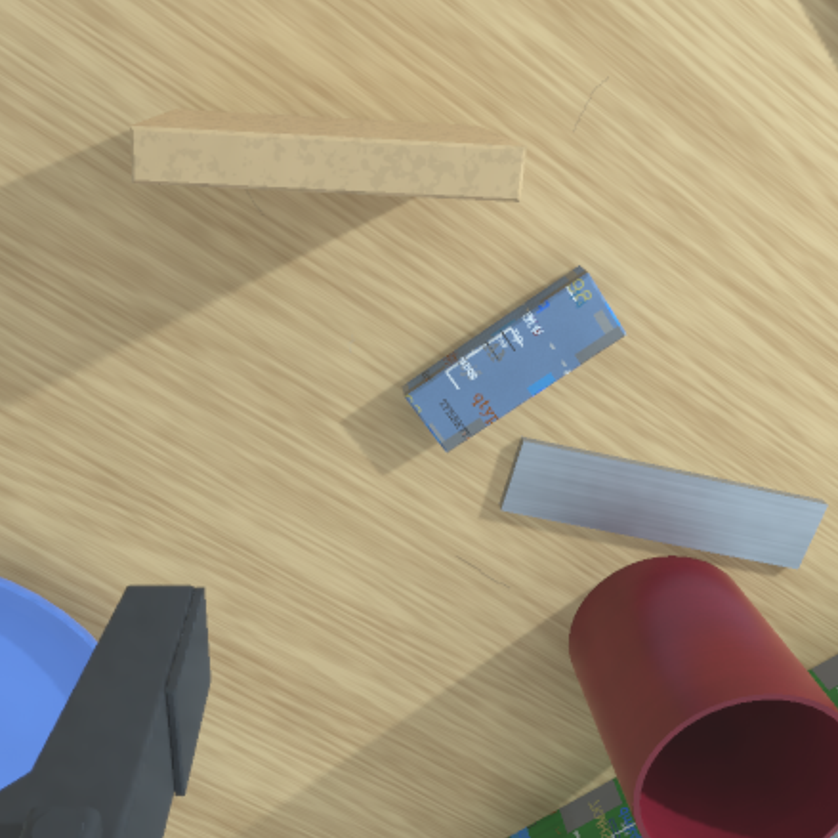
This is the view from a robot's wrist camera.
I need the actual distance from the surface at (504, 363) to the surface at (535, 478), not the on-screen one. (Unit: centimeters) 4.4
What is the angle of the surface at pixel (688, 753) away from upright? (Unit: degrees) 0
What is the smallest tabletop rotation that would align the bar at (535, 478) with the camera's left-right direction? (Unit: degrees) 15
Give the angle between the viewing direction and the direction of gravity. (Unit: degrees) 22
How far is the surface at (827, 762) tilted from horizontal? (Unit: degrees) 90
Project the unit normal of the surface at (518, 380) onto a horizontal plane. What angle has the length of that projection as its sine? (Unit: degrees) 0
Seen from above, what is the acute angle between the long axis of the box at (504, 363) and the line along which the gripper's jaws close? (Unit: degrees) 36
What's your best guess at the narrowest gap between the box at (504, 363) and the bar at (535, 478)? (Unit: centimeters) 1.4
